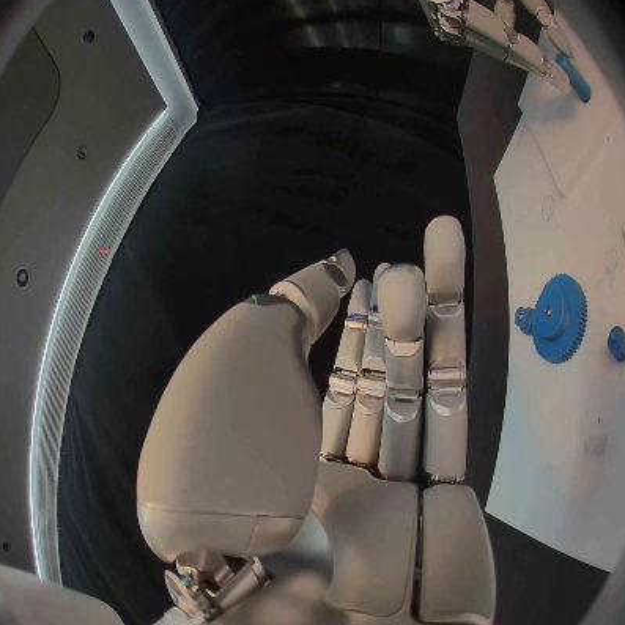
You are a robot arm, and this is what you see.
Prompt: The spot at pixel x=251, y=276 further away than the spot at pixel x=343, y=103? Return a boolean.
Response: false

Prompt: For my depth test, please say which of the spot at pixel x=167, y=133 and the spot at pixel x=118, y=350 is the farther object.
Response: Comparing the spot at pixel x=118, y=350 and the spot at pixel x=167, y=133, the more distant object is the spot at pixel x=167, y=133.

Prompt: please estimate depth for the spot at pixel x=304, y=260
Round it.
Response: The spot at pixel x=304, y=260 sits 67 cm from the camera.

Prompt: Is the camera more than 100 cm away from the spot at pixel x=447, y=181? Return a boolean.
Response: false

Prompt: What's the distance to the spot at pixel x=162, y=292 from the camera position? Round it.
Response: The depth of the spot at pixel x=162, y=292 is 74 cm.

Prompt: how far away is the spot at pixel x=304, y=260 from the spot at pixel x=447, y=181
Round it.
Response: A straight line from the spot at pixel x=447, y=181 to the spot at pixel x=304, y=260 would be 60 cm long.

